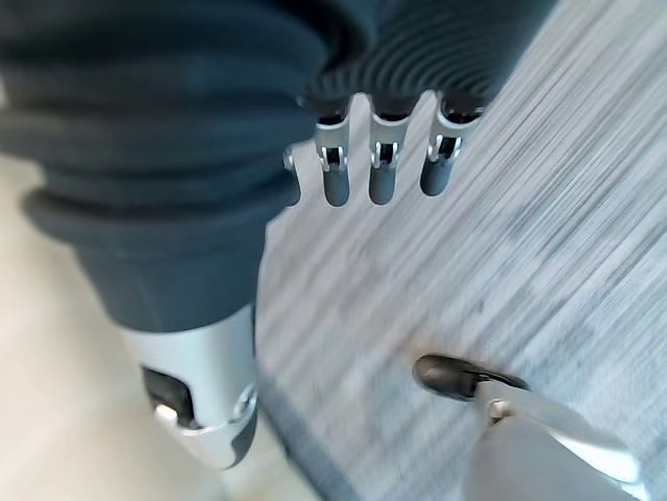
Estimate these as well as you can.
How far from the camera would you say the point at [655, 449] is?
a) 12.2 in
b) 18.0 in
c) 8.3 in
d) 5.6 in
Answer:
b
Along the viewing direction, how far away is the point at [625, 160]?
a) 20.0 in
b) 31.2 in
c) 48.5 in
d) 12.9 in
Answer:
a
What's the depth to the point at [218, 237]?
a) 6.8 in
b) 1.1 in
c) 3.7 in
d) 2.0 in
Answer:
d
